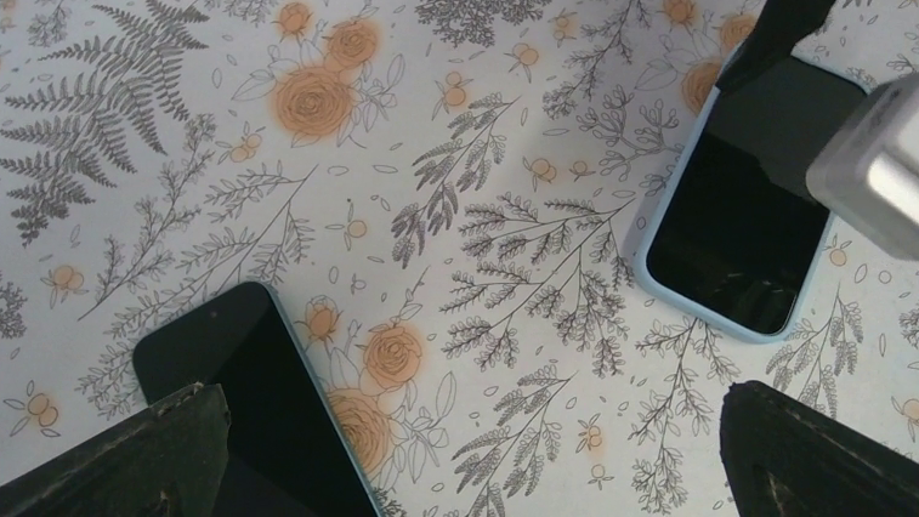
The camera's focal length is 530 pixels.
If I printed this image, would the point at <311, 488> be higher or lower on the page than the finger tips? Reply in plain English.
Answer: In the image, the point at <311, 488> appears lower than the finger tips.
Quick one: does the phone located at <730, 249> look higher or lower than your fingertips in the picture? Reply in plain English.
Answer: The phone located at <730, 249> is higher in the picture.
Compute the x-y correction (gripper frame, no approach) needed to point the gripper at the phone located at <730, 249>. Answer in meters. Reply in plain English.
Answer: The sideways and vertical offset from the gripper's axis to the phone located at <730, 249> is 0.123 m right and 0.044 m down.
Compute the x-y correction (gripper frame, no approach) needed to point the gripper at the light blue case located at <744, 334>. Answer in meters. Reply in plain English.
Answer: In the gripper frame, pointing the fingers straight at the light blue case located at <744, 334> calls for a shift of 0.126 m right and 0.076 m down.
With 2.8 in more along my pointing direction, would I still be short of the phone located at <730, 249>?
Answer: yes
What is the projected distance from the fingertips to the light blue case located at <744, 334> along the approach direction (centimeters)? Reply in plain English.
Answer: Along the gripper's pointing direction, the light blue case located at <744, 334> lies ahead of the fingertips by 12.6 cm.
